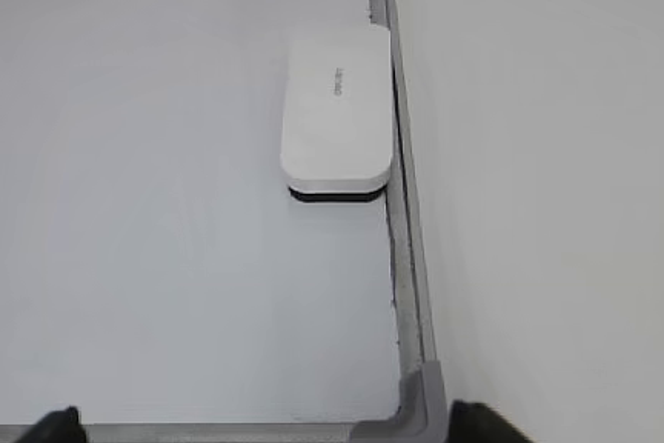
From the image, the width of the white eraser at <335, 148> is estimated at 6 centimetres.
